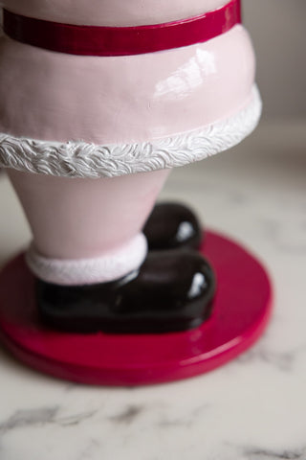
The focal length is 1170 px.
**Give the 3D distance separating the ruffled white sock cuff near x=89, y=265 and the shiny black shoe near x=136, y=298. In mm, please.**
Measured in 3D, the distance from the ruffled white sock cuff near x=89, y=265 to the shiny black shoe near x=136, y=298 is 23 millimetres.

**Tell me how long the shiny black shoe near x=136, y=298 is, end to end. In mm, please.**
Physically, the shiny black shoe near x=136, y=298 is about 71 millimetres in length.

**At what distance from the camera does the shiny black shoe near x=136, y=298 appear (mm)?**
The z-distance from the camera to the shiny black shoe near x=136, y=298 is 469 millimetres.

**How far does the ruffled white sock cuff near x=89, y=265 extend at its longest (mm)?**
Along its longest axis, the ruffled white sock cuff near x=89, y=265 measures 45 millimetres.

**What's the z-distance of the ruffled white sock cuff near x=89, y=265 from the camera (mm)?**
The range from the camera to the ruffled white sock cuff near x=89, y=265 is 463 millimetres.

